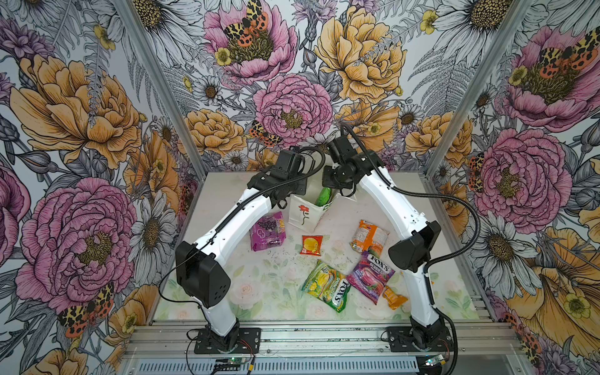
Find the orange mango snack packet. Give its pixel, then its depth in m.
(368, 237), 0.953 m
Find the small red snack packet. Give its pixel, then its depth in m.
(311, 245), 0.946 m
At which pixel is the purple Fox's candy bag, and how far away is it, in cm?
(369, 277), 85.9 cm
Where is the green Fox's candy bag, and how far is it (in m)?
(324, 282), 0.846 m
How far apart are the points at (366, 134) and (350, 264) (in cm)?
58.9
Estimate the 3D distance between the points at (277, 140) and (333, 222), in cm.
45.8
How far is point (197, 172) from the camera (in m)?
1.212
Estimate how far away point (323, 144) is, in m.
1.141
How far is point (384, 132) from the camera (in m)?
1.095
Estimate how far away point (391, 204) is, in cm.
55.9
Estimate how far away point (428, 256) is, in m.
0.598
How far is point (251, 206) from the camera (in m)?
0.522
